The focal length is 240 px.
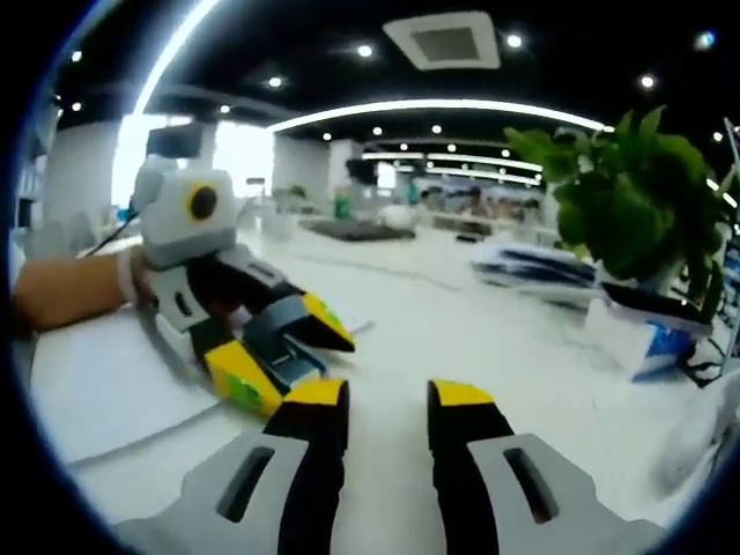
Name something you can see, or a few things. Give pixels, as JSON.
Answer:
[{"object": "white paper sheet", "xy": [102, 399]}, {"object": "green potted plant", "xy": [631, 197]}]

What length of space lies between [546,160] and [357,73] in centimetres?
367.5

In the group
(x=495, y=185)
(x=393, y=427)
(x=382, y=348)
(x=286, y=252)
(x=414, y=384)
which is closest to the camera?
(x=393, y=427)

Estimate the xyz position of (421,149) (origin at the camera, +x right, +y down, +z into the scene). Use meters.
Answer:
(0.885, -2.796, 5.176)

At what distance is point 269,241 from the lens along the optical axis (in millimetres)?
554

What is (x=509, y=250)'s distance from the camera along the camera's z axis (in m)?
0.435

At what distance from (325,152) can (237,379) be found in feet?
21.404

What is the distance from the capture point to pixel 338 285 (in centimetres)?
30.0

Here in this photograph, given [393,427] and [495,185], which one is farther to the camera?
[495,185]

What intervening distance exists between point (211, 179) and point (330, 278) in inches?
8.37

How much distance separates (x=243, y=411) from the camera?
100mm

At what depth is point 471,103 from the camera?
9.449ft

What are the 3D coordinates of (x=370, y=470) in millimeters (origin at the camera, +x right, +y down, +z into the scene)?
(-5, 86, 80)

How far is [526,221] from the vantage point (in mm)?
3130

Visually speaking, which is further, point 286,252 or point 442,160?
point 442,160

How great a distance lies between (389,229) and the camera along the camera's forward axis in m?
0.684

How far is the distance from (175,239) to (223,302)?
2.75 inches

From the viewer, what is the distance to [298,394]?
0.084m
